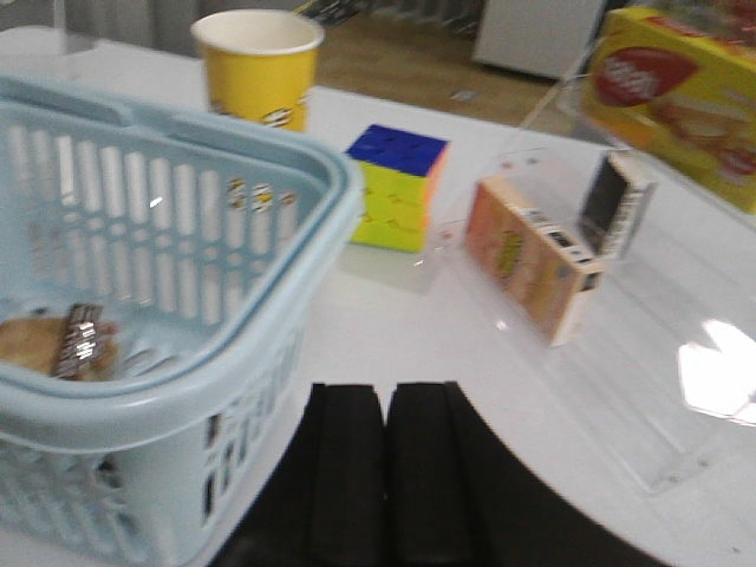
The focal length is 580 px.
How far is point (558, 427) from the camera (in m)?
0.439
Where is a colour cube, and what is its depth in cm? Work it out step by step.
Pixel: (396, 182)
Endpoints: (375, 245), (401, 130)
Size in pixels = √((401 − 375)² + (245 − 130)²) = 118 px
Real size ≈ 12.1 cm
Distance = focal length × real size / size in pixels = 580 × 12.1 / 118 = 59.5 cm
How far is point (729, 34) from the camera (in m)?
0.440
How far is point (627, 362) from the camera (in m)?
0.500
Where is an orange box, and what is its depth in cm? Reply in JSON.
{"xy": [526, 266], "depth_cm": 50.9}
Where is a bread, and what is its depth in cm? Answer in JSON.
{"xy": [41, 343], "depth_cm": 39.7}
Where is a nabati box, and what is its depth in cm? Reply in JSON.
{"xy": [685, 96], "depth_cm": 44.1}
